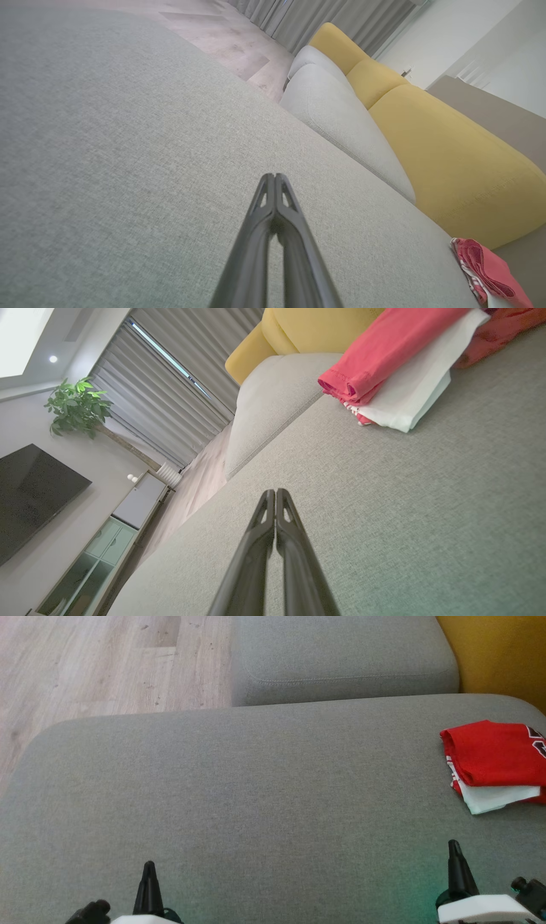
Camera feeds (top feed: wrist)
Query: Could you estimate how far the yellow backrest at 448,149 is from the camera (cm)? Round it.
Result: 81 cm.
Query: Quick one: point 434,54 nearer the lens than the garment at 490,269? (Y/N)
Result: N.
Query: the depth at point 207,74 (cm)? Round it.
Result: 32 cm.
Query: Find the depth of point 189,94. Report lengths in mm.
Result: 252 mm.
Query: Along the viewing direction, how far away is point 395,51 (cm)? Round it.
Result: 254 cm.
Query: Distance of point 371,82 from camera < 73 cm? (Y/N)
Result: N.
